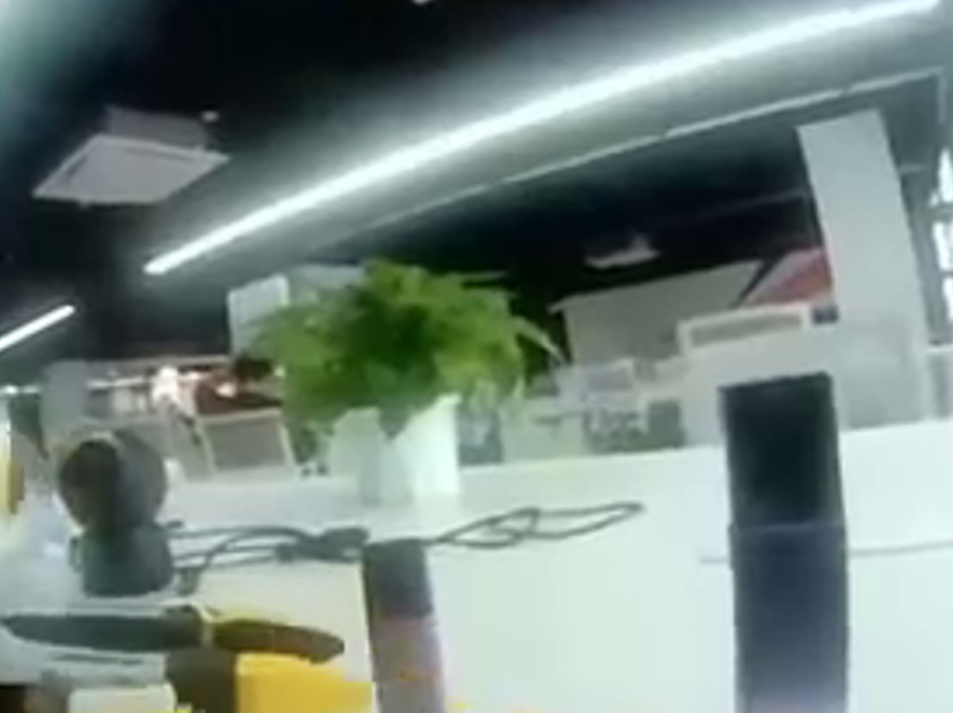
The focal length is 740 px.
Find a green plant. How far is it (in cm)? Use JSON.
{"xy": [401, 339], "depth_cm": 87.7}
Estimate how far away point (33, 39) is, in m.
2.736
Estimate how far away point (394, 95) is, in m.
3.727
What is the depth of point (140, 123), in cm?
356.5
